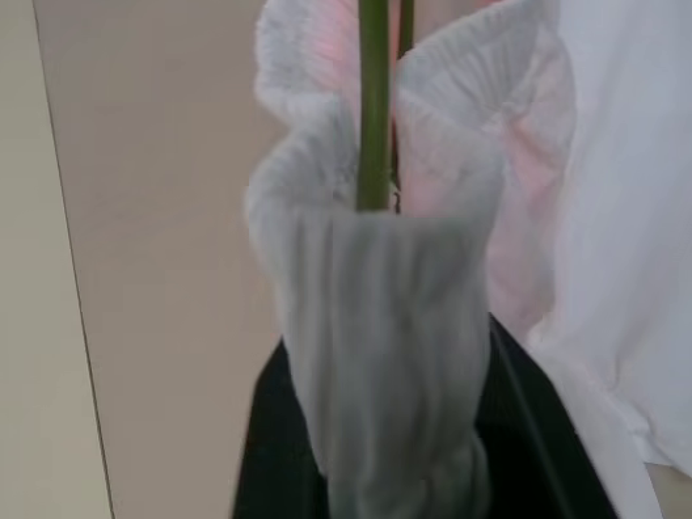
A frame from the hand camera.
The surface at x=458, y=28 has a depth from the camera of 9 centimeters.
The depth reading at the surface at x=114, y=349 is 27 centimeters.
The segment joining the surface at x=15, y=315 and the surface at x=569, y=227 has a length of 31 centimeters.
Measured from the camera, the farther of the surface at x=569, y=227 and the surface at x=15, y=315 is the surface at x=15, y=315.
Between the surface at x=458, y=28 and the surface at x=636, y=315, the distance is 14 centimeters.
